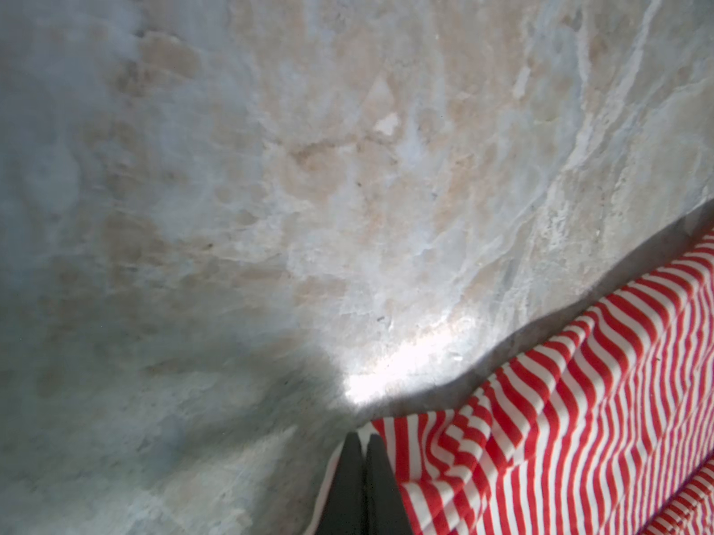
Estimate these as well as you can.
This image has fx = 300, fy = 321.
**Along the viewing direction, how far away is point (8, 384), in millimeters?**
I'd say 71 millimeters.

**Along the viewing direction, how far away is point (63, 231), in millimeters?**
Looks like 69 millimeters.

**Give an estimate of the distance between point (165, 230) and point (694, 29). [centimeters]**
That's roughly 22.3 centimeters.

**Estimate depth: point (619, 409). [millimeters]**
The depth is 161 millimeters.

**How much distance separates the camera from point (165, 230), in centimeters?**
7.6 centimeters or so.

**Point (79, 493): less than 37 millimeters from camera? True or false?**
false

